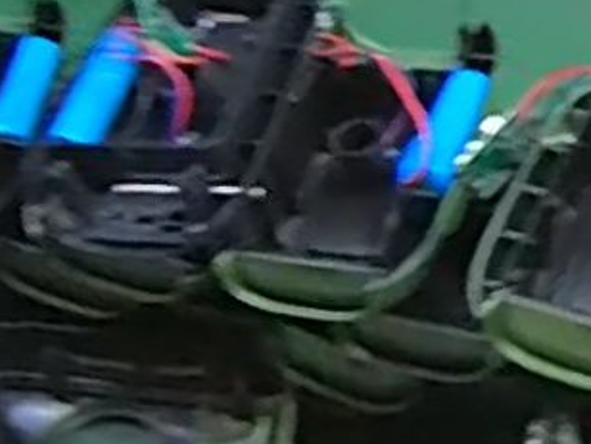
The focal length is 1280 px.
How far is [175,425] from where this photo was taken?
0.586 m

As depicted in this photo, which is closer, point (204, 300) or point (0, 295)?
point (204, 300)

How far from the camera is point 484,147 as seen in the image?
1.662ft

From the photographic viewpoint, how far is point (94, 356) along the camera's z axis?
0.596m

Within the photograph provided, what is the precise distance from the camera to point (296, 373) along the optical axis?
54.7 centimetres

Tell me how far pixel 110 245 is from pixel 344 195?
0.350 feet

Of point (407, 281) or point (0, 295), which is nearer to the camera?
point (407, 281)

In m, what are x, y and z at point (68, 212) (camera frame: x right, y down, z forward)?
(-0.093, -0.004, 0.527)

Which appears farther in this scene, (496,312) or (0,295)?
(0,295)

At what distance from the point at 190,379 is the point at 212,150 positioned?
0.393 feet

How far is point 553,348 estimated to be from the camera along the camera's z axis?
45.6 centimetres

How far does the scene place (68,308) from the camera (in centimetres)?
59.1

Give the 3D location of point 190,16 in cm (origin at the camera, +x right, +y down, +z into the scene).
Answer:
(-4.9, -9.5, 60.5)

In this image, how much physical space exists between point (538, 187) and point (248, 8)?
158 millimetres

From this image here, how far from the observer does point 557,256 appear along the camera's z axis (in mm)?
520

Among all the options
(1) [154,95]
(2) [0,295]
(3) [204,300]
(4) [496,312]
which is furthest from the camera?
(2) [0,295]

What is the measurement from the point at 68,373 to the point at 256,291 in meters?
0.129

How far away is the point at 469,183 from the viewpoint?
514 mm

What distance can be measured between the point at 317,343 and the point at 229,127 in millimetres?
100

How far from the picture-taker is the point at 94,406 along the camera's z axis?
0.602m

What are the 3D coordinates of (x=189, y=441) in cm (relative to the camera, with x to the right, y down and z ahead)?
(-4.7, 9.6, 55.9)

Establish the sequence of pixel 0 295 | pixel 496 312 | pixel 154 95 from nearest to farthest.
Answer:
pixel 496 312 → pixel 154 95 → pixel 0 295

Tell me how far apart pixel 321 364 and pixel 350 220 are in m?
0.066
